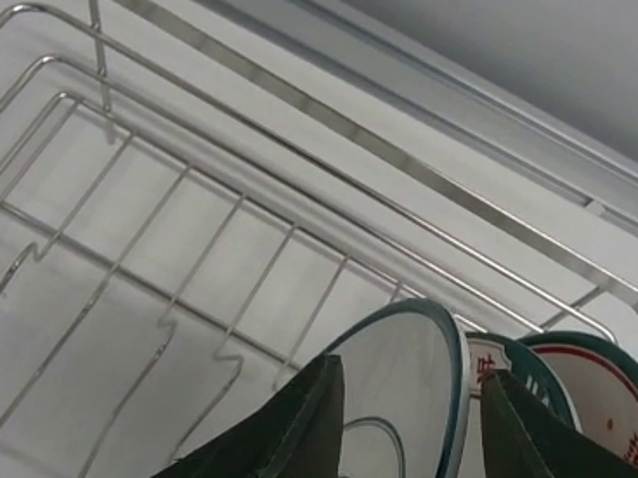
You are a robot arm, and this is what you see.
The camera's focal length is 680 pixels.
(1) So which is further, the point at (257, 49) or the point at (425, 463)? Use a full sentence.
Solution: Given the point at (257, 49) and the point at (425, 463), the farther one from the lens is the point at (257, 49).
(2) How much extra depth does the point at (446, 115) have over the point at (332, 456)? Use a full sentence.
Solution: The distance from the camera to the point at (446, 115) exceeds that to the point at (332, 456) by 0.281 m.
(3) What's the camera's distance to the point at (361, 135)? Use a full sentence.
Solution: From where the picture was taken, the point at (361, 135) is about 0.273 m away.
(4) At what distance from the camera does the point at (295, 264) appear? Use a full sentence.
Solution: From where the picture was taken, the point at (295, 264) is about 0.363 m away.
